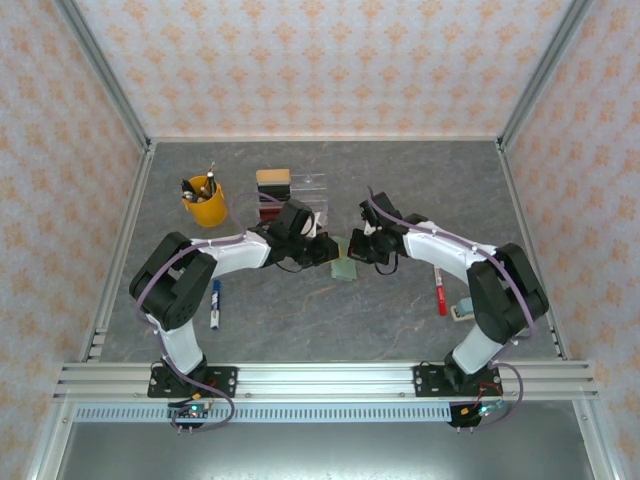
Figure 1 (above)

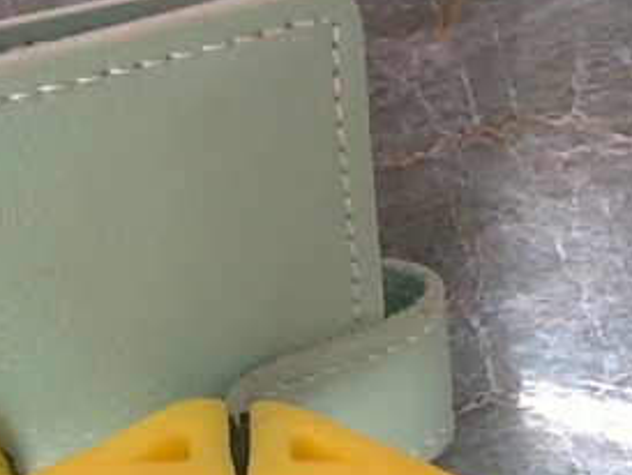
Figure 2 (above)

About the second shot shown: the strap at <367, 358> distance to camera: 10.5 cm
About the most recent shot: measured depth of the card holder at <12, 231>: 8.7 cm
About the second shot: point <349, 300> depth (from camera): 10.4 cm
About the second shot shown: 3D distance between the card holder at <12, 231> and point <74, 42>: 2.0 cm
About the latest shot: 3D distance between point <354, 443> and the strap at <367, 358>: 2.1 cm
